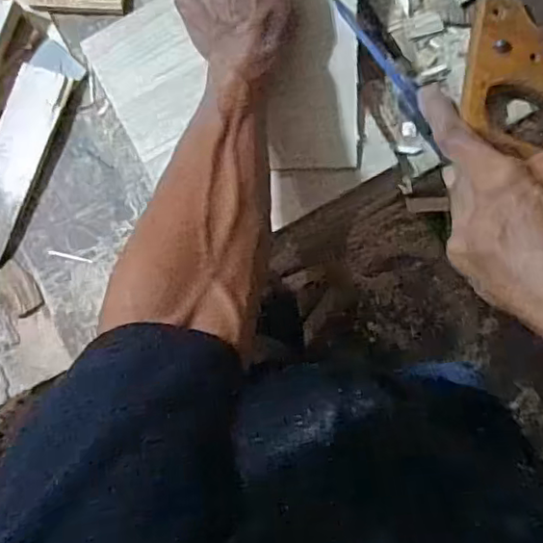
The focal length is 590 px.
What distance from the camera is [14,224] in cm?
46.8

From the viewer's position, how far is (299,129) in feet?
1.46

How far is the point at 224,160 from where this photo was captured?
0.33m

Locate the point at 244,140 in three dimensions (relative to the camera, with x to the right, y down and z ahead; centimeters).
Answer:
(-1.7, -8.0, 34.5)

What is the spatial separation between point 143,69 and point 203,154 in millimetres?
159

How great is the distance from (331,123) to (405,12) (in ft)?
0.38

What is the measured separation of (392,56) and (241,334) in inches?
11.70

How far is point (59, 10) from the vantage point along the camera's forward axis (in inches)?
18.43

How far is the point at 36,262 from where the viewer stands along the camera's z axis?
47.2 cm

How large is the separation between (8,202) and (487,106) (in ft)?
1.26

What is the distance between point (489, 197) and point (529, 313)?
0.06 metres

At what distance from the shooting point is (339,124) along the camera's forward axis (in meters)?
0.45

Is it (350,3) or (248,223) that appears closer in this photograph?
(248,223)

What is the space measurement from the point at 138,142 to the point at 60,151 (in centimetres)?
7.1

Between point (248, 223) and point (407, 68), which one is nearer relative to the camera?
point (248, 223)

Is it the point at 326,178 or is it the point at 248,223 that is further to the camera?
the point at 326,178

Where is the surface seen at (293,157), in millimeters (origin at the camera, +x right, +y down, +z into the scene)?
(16, -90, 447)

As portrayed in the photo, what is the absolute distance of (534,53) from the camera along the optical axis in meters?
0.45

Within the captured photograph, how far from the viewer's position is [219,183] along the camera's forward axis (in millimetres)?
318

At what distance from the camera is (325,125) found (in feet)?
1.46

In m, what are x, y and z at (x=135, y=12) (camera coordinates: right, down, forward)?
(-0.111, -0.211, 0.453)
